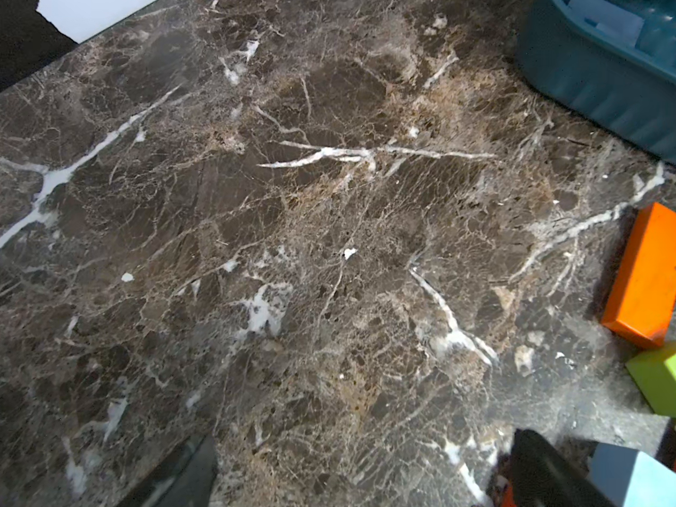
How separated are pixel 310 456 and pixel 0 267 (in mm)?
211

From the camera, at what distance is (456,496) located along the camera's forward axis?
19.1cm

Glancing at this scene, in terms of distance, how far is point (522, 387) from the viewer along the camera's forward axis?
0.207 metres

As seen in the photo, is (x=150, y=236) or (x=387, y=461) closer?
(x=387, y=461)

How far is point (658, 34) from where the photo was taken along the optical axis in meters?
0.289

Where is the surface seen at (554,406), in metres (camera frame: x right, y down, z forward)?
(0.126, 0.083, 0.204)

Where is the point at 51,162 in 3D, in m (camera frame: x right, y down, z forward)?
(-0.190, -0.057, 0.250)

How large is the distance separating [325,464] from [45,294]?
18.7 cm

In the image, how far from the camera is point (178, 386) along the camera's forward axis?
20.8 centimetres

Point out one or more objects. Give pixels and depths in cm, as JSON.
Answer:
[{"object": "table", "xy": [297, 209], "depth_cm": 24.1}]

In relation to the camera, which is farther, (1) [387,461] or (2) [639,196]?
(2) [639,196]

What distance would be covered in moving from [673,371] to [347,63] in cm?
27.8

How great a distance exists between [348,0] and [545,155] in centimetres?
20.2

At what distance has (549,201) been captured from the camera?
24.4cm

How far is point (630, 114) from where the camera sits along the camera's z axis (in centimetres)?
23.3

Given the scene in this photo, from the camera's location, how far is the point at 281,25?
290 millimetres

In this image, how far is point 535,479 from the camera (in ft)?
0.270

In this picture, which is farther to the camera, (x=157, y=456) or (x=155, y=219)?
(x=155, y=219)
